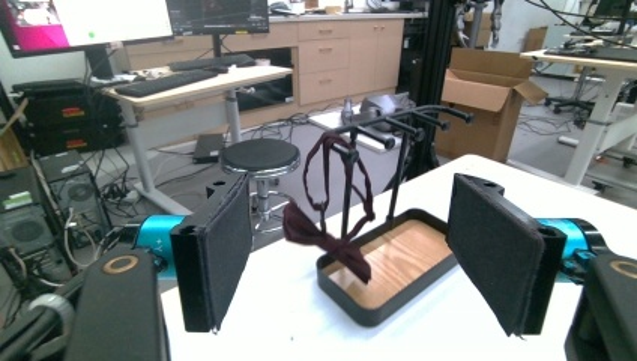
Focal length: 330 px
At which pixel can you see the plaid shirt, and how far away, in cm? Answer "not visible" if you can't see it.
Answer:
not visible
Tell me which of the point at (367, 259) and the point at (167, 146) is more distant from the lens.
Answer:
The point at (167, 146)
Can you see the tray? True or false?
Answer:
True
